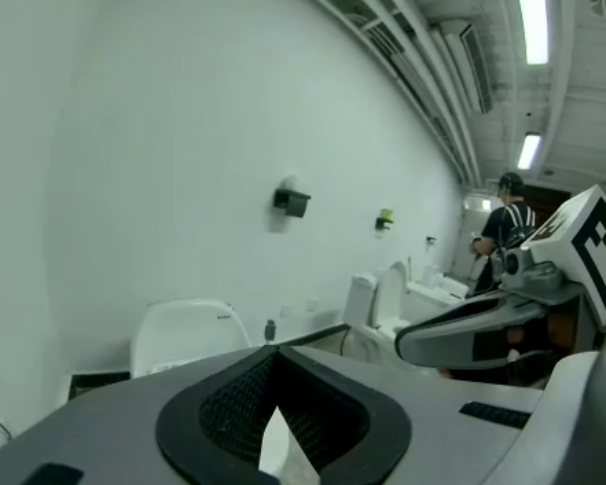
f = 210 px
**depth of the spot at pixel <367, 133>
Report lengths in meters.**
1.537

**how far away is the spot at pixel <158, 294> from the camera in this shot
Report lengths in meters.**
0.790

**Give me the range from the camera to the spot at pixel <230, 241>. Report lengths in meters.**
0.986

